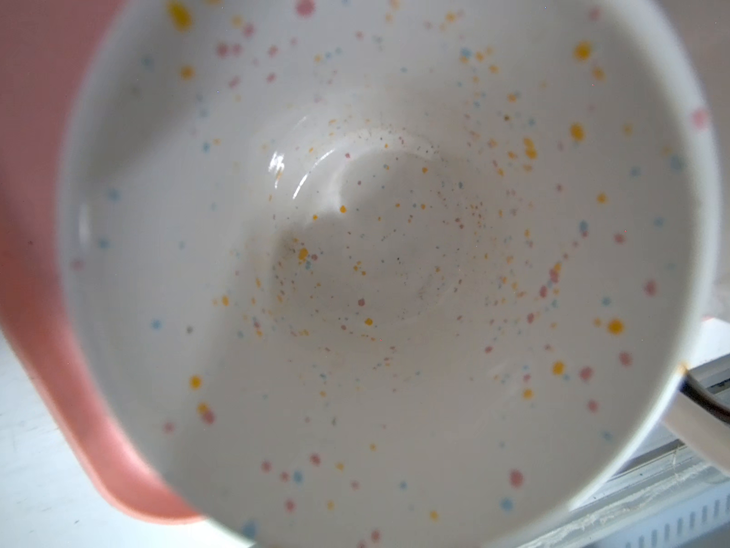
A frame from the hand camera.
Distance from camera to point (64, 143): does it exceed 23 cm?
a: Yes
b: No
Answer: b
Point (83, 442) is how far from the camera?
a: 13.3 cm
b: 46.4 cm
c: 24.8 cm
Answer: a
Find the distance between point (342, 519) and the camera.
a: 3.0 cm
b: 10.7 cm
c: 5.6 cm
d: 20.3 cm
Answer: c
